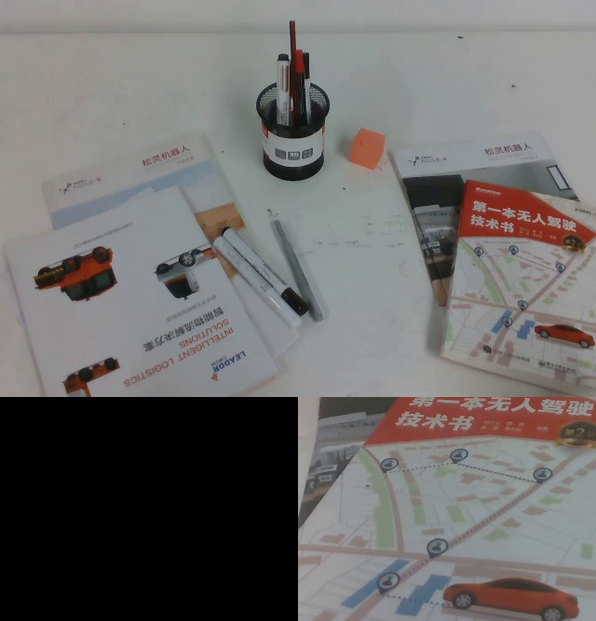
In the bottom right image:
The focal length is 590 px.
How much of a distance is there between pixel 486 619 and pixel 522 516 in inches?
2.59

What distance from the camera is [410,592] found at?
0.918ft

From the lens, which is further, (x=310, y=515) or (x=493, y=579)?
(x=310, y=515)

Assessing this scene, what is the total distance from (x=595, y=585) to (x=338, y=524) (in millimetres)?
137

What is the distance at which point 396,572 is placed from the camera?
290 millimetres

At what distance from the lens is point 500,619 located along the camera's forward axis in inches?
10.35

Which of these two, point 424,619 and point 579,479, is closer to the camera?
point 424,619

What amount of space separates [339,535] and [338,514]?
17mm

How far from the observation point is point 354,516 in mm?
323

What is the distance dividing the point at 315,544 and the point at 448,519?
6.8 centimetres

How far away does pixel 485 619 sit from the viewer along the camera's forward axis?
264 mm

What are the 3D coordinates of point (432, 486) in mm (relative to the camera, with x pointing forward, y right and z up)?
(333, -8, 13)

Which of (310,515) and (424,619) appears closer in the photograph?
(424,619)

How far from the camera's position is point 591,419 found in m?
0.363

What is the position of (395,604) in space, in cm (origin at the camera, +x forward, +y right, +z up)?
(27.6, -2.3, -4.3)

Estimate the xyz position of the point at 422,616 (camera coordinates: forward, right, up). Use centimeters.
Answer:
(26.9, -1.1, -4.8)

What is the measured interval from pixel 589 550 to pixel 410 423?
0.495 feet

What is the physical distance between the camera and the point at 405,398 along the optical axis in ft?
1.324

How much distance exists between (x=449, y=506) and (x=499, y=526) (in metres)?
0.032

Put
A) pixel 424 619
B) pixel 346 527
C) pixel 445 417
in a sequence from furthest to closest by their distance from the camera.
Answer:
pixel 445 417, pixel 346 527, pixel 424 619

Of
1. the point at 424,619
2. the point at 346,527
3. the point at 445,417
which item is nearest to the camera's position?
the point at 424,619

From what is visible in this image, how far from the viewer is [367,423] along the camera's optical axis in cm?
41.7

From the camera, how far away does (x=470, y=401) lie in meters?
0.390
